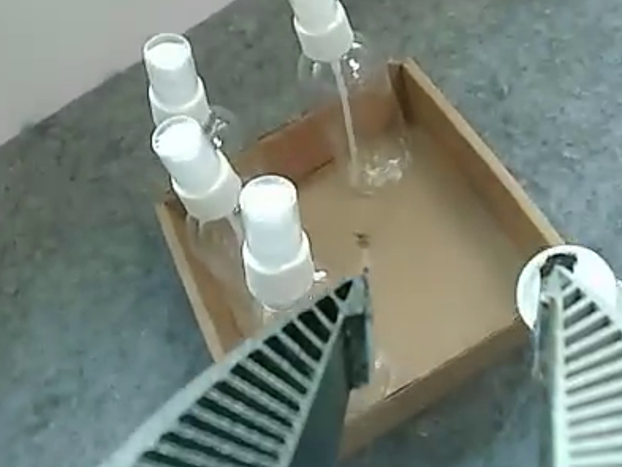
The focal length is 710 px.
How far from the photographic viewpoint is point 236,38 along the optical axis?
1.572 ft

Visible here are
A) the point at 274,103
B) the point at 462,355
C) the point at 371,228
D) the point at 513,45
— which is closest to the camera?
the point at 462,355

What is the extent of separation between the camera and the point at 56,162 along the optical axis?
47.4cm

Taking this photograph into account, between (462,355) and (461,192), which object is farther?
(461,192)

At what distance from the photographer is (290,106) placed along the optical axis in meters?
0.435

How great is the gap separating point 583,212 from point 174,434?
289mm

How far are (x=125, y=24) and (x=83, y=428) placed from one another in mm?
254

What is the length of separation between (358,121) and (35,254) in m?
0.219

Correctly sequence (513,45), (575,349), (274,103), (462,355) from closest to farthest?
(575,349) → (462,355) → (513,45) → (274,103)

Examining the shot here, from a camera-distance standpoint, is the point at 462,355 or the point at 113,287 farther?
the point at 113,287

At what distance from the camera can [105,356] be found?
392mm

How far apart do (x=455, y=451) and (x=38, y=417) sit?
0.700ft

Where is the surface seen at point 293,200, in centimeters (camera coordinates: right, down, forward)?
(-0.5, -1.0, 22.2)

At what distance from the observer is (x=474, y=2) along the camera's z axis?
42.8 cm

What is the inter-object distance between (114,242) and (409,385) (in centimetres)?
20.9

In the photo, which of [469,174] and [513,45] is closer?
[469,174]

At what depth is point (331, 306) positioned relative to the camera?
127mm

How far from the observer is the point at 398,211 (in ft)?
1.227

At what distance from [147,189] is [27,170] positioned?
9.4 cm

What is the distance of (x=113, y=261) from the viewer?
421 millimetres

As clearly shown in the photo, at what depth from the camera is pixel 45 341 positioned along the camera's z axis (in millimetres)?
410

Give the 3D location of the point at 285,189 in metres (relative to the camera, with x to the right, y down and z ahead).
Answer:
(-0.008, -0.014, 0.223)

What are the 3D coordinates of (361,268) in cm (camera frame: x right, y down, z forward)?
(2.6, 1.8, 36.5)
